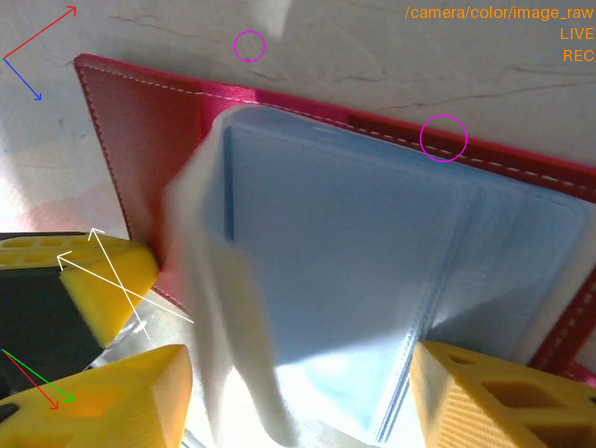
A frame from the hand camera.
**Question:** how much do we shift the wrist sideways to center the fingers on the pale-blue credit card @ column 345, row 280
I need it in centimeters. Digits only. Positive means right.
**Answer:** +1.2

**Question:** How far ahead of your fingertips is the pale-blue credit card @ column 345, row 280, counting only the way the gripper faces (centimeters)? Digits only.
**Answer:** 1.4

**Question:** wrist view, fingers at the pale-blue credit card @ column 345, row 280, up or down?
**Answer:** up

